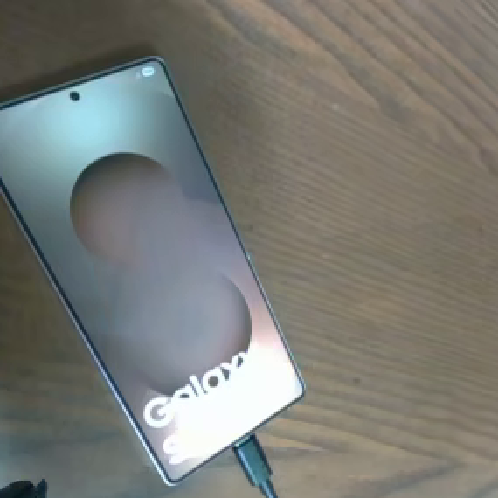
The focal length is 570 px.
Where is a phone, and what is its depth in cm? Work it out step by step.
Position in the image: (88, 145)
Edges: (59, 86), (251, 431)
Apparent span = √((251 − 59)² + (431 − 86)²) = 395 px
Real span ≈ 16.1 cm
Depth = focal length × real span ÷ apparent span = 570 × 16.1 ÷ 395 = 23.2 cm
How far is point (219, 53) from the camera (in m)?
0.249
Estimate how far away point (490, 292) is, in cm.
36.3
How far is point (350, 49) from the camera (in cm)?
28.8
